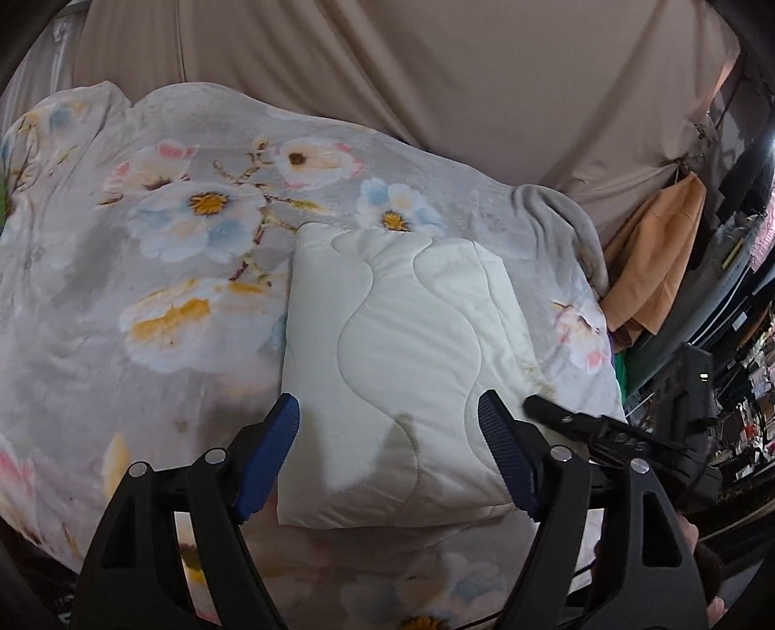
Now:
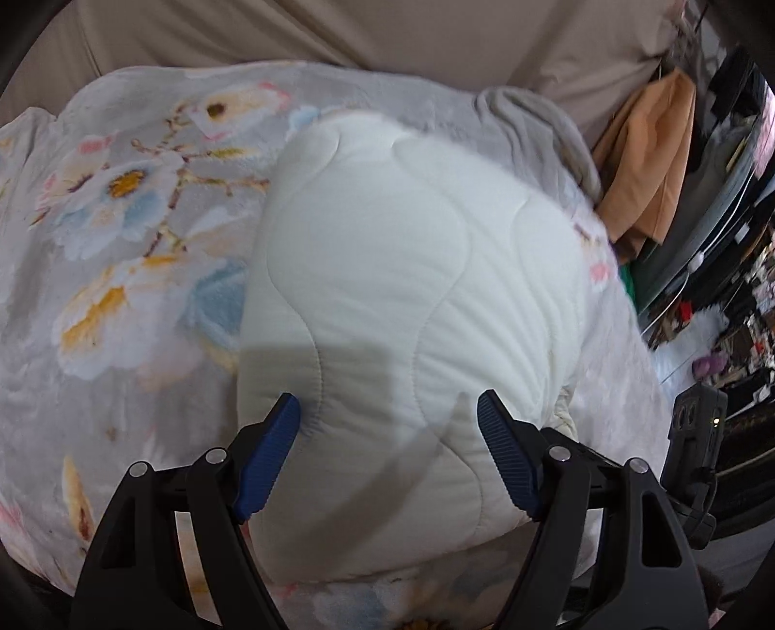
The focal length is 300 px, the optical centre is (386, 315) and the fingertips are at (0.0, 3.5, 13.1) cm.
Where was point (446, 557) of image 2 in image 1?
[452, 563]
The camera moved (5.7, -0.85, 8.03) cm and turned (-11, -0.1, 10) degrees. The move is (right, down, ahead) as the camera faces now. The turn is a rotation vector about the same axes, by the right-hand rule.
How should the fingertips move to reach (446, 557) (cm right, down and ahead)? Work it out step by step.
Match in image 1: (452, 563)
Lens distortion: too large to triangulate
Depth by eye ≈ 18.2 cm
Right of the camera ≈ 4.9 cm
Down from the camera ≈ 19.7 cm
From the fingertips = (right, down, depth) - fingertips = (4.9, 19.7, 18.2) - (0.0, 3.5, 13.1) = (4.9, 16.2, 5.1) cm
Between the fingers? no
